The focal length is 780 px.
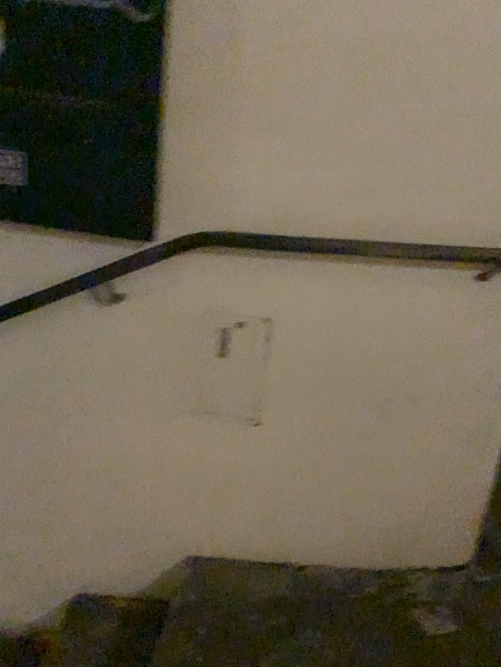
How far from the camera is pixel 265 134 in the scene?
1.62 meters

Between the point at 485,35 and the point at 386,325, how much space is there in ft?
2.07

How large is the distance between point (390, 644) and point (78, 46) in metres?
1.45

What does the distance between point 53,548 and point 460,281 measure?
1.28 metres

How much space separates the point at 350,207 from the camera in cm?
167

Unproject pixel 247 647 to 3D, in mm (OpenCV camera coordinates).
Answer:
(-7, 713, 1749)

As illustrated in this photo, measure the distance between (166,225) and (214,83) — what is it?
312mm

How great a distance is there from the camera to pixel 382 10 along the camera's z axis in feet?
4.90

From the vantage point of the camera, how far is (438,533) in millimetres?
1962

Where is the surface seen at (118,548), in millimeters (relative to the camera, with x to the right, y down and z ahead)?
(-351, 576, 2081)

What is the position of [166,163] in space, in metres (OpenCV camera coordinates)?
(-0.17, -0.35, 1.62)

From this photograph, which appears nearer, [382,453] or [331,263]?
[331,263]

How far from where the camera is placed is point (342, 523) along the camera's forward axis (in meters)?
1.97

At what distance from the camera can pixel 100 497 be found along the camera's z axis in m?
2.02

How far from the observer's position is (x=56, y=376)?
1889mm

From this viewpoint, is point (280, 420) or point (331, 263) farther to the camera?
point (280, 420)

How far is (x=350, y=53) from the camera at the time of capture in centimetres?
153

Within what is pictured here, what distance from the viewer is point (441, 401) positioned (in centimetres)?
182

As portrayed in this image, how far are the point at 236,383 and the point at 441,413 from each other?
49cm

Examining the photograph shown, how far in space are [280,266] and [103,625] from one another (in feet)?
3.39
